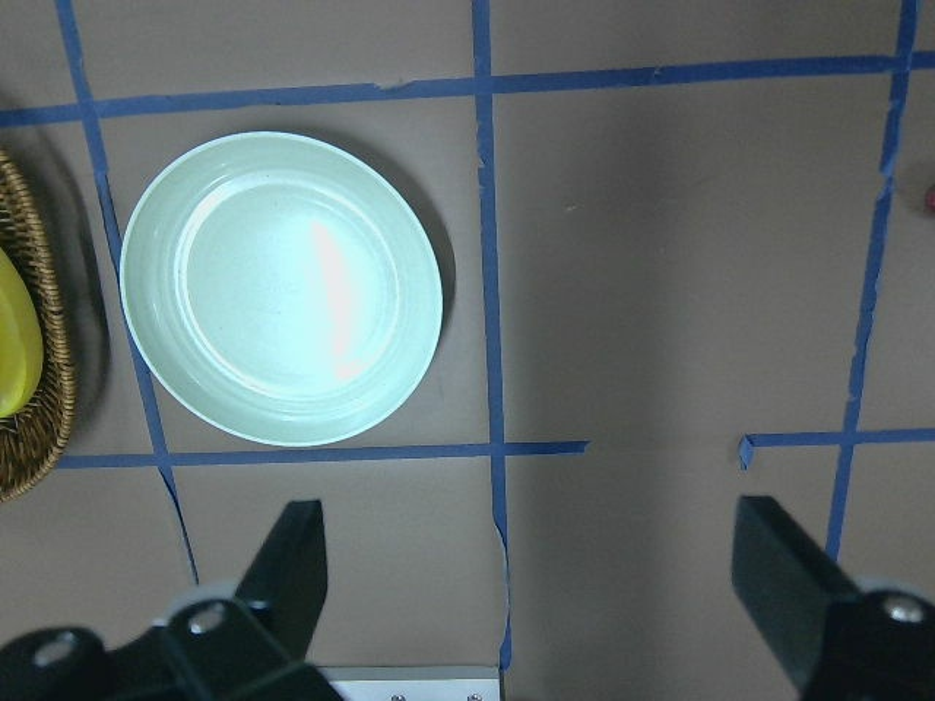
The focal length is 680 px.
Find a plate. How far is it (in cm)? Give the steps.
Pixel: (281, 285)
Opposite edges: (162, 171), (398, 407)
Span in pixels = √((398 - 162)² + (407 - 171)²) = 334 px
True span ≈ 19.8 cm
Distance from the camera = focal length × true span / span in pixels = 680 × 19.8 / 334 = 40.3 cm
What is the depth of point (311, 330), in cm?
44.5
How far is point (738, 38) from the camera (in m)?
0.38
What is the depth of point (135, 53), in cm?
39.7
